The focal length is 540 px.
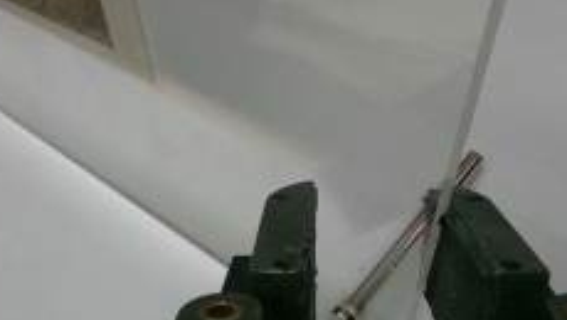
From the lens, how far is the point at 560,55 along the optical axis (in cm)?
18.1

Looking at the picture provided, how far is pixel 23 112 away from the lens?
0.221 meters

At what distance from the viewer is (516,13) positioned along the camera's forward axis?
0.198 m

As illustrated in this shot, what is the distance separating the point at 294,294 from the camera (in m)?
0.075

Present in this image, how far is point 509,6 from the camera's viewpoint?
201 mm

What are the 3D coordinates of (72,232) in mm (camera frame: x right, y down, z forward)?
(-66, 23, 173)

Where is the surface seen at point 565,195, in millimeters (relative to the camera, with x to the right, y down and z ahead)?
(81, 10, 148)

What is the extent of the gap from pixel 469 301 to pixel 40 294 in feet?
0.431

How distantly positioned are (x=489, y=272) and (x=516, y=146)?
0.329 feet

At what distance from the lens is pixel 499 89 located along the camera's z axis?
0.579ft

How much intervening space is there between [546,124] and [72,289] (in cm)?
15.3

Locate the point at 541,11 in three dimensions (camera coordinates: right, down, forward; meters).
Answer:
(0.097, -0.056, 0.196)

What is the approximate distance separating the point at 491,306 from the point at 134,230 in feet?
0.405

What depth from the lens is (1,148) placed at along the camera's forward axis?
201 millimetres

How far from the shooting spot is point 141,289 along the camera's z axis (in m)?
0.157

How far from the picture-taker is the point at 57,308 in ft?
0.519
